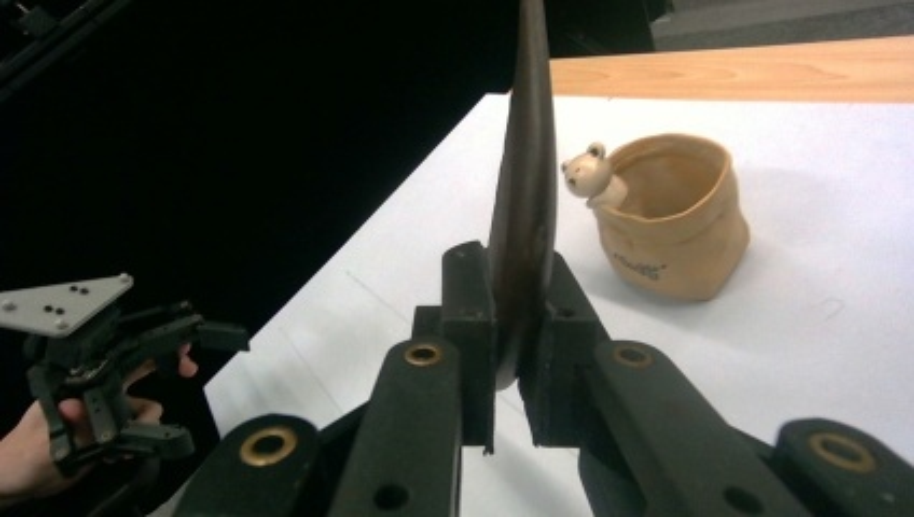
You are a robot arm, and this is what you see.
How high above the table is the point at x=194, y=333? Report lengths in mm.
106 mm

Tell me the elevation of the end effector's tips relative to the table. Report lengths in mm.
186 mm

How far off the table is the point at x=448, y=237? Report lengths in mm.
0 mm

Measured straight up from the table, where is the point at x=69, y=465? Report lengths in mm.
138 mm

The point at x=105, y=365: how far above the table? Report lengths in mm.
147 mm

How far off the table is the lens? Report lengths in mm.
262 mm

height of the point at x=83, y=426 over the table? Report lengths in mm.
139 mm

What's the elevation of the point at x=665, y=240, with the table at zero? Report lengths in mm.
62 mm

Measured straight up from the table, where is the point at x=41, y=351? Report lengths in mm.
181 mm

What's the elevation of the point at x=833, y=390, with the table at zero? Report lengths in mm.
0 mm

